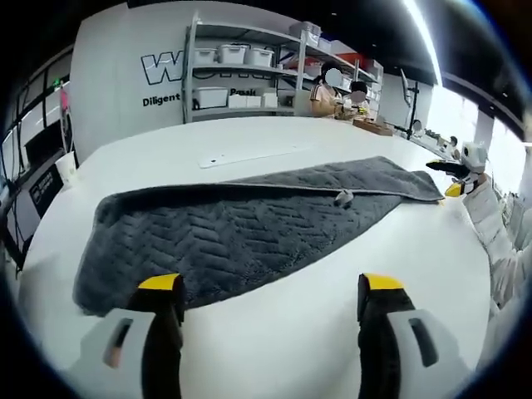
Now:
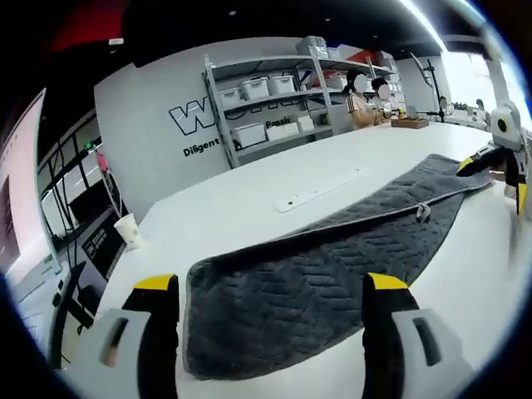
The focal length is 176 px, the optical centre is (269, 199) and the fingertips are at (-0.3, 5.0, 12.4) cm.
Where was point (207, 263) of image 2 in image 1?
[114, 199]
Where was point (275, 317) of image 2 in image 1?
[152, 260]
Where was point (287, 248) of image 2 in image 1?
[186, 197]
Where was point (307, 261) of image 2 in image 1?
[201, 213]
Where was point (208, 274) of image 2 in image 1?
[112, 211]
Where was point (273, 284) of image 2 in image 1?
[161, 228]
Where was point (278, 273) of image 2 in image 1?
[170, 219]
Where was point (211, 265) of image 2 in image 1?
[117, 201]
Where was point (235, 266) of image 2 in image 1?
[137, 206]
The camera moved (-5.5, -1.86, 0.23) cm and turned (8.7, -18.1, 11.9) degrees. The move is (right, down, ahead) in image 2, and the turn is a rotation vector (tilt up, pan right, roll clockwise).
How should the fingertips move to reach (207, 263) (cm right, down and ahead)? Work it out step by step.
Match in image 1: (114, 199)
Lens distortion: too large to triangulate
Estimated depth ≈ 20.5 cm
Right of the camera ≈ -8.0 cm
Down from the camera ≈ 8.3 cm
Offset = (right, down, depth) - fingertips = (-8.0, 8.3, 20.5) - (-0.3, 5.0, 12.4) = (-7.7, 3.3, 8.1) cm
Is that point where the fingertips would close? no
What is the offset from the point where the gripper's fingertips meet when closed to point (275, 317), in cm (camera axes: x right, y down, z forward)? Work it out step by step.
Match in image 1: (152, 260)
Lens distortion: too large to triangulate
Estimated depth ≈ 14.2 cm
Right of the camera ≈ 0.6 cm
Down from the camera ≈ 11.4 cm
Offset = (right, down, depth) - fingertips = (0.6, 11.4, 14.2) - (-0.3, 5.0, 12.4) = (0.9, 6.4, 1.8) cm
Is that point where the fingertips would close? no
